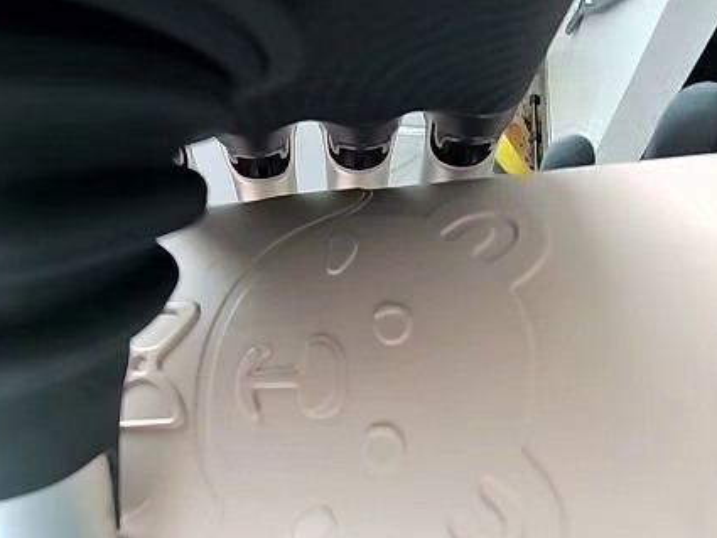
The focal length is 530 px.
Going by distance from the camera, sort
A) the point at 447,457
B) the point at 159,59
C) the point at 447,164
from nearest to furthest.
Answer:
the point at 159,59
the point at 447,457
the point at 447,164

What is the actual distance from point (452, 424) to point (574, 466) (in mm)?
17

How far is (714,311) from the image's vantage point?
74mm

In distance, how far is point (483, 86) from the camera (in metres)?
0.09

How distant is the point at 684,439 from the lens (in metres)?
0.07

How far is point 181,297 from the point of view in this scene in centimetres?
9.2

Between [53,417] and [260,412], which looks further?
[260,412]

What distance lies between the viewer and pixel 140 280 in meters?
0.06

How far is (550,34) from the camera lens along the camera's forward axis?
0.272 feet

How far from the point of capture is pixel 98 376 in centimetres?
6.0

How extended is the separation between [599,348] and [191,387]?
63 millimetres

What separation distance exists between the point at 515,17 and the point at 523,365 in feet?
0.15

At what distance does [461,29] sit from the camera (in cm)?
7.5

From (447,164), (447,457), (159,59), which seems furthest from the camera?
(447,164)

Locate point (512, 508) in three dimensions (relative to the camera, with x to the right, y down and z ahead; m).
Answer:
(0.022, 0.034, 0.073)

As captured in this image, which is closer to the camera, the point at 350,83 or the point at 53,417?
the point at 53,417

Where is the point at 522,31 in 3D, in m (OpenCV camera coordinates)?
(0.022, -0.031, 0.077)

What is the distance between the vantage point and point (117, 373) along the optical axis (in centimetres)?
6.3

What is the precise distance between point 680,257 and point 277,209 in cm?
6.6

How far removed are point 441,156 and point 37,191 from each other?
81 mm

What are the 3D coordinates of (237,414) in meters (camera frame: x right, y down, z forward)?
(-0.019, 0.023, 0.082)

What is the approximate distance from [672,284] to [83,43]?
7.7 cm
